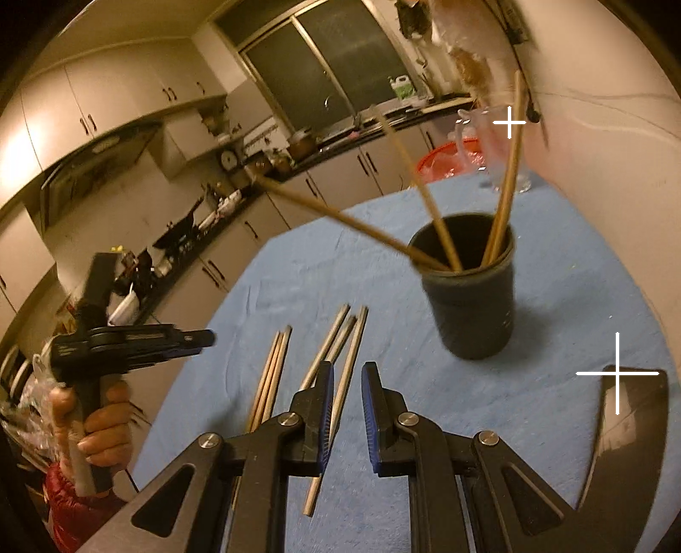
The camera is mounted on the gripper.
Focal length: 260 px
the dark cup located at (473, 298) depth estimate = 15.5 centimetres
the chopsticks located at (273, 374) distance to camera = 30.2 centimetres
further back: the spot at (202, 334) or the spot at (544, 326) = The spot at (202, 334)
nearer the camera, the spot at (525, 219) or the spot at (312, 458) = The spot at (312, 458)
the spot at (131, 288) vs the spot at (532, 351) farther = The spot at (131, 288)
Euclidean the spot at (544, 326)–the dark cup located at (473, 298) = 10.3 centimetres
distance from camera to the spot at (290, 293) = 43.3 centimetres
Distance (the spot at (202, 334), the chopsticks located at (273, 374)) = 10.1 centimetres
